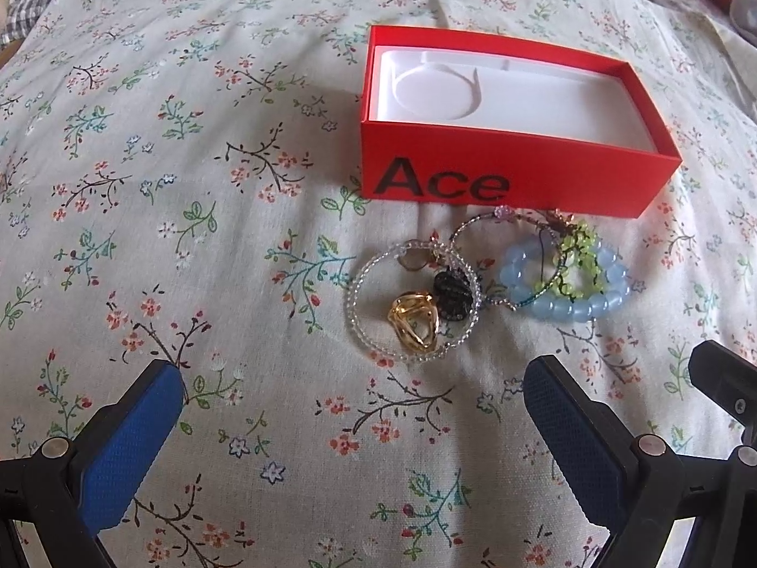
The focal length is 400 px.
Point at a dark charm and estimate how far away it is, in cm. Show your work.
Location: (452, 291)
Edge pixels: (445, 269), (459, 320)
Span in pixels = sqrt((459 - 445)**2 + (320 - 269)**2) = 53 px
Physical span ~ 2.6 cm
Distance = focal length * physical span / span in pixels = 400 * 2.6 / 53 = 19.6 cm
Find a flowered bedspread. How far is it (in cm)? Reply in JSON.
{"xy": [165, 141], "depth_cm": 24.0}
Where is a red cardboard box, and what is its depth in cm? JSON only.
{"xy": [467, 117], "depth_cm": 20.7}
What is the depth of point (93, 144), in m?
0.240
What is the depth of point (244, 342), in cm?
17.7
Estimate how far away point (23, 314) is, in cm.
16.9
